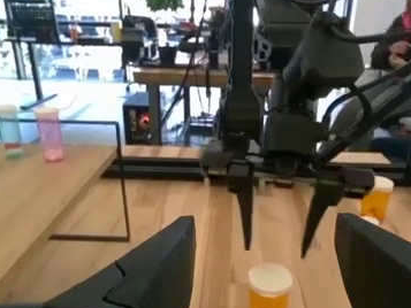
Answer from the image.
**In this picture, how far from the camera is the table seen at x=192, y=76?
Options: 2025 millimetres | 975 millimetres | 4205 millimetres | 470 millimetres**
2025 millimetres

**Who is nearer to the camera, the bottle seen at x=269, y=298 or pixel x=205, y=271?
Options: pixel x=205, y=271 | the bottle seen at x=269, y=298**
the bottle seen at x=269, y=298

**Which has the lower depth value, pixel x=113, y=103 or pixel x=106, y=193?
Options: pixel x=113, y=103 | pixel x=106, y=193**
pixel x=106, y=193

**From the camera, how far is pixel x=292, y=218?
Options: 1245 millimetres | 613 millimetres**
613 millimetres

**How far is it from the bottle seen at x=269, y=298 over to the table seen at x=192, y=76?
Options: 3794 millimetres | 1755 millimetres**
1755 millimetres

**Compute the depth of pixel x=2, y=235 in camera coordinates.
Options: 311 millimetres | 198 millimetres**
311 millimetres

**What is the distance between the camera and pixel x=90, y=20?
Options: 3793 millimetres | 5679 millimetres | 8505 millimetres**
3793 millimetres

**Could you estimate how far pixel x=406, y=208 is from the camera?
Options: 970 millimetres | 434 millimetres | 649 millimetres**
649 millimetres

